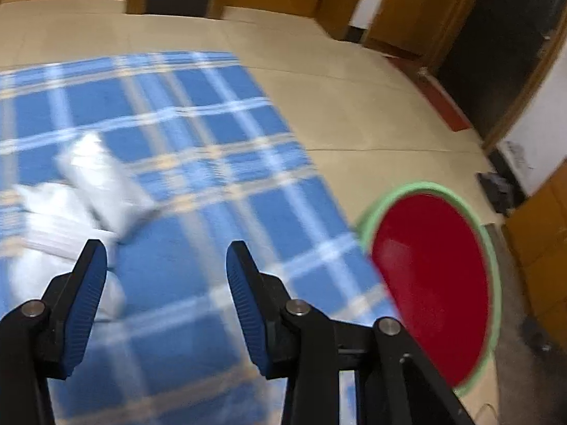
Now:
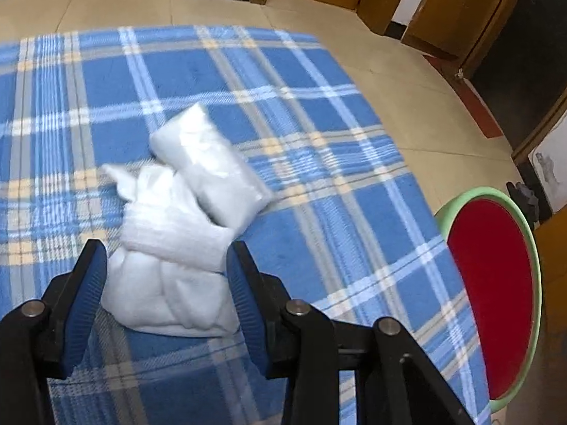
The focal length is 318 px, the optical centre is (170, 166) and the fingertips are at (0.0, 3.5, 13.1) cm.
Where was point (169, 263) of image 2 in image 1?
[53, 256]
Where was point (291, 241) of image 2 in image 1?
[177, 243]
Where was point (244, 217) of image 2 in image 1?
[124, 223]
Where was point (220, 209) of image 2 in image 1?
[106, 217]
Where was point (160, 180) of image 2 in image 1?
[55, 195]
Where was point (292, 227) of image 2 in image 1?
[179, 231]
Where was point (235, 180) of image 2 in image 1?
[114, 193]
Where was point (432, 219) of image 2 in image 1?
[340, 218]
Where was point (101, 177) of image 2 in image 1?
[19, 195]
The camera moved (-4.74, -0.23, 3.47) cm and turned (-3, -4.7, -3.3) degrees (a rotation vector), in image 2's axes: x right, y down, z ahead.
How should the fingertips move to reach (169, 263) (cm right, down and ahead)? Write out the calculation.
Match in image 1: (53, 256)
Lens distortion: too large to triangulate
Estimated depth ≈ 11.9 cm
Right of the camera ≈ 0.0 cm
Down from the camera ≈ 3.8 cm
From the fingertips = (right, down, depth) - fingertips = (0.0, 3.8, 11.9) - (0.0, 3.5, 13.1) = (0.0, 0.3, -1.2) cm
Is that point where the fingertips would close? yes
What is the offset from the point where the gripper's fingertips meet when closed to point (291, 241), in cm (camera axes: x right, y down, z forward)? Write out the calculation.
Match in image 1: (177, 243)
Lens distortion: too large to triangulate
Estimated depth ≈ 15.8 cm
Right of the camera ≈ 6.5 cm
Down from the camera ≈ 4.0 cm
From the fingertips = (right, down, depth) - fingertips = (6.5, 4.0, 15.8) - (0.0, 3.5, 13.1) = (6.5, 0.5, 2.7) cm
Is that point where the fingertips would close? no
